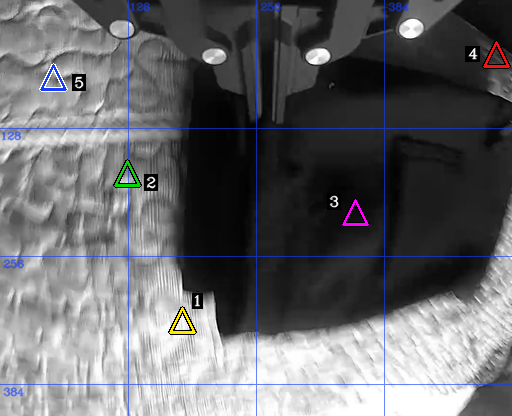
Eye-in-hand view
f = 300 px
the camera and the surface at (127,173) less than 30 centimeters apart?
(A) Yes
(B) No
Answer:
A
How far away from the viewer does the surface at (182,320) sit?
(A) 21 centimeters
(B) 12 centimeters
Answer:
A
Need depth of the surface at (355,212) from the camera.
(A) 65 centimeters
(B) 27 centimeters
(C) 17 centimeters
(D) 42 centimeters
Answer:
C
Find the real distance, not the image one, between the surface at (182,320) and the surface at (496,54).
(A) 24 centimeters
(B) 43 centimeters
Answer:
B
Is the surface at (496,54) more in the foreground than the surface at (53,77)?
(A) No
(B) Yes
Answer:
A
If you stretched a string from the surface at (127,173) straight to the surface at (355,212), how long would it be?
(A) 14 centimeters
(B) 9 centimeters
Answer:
A
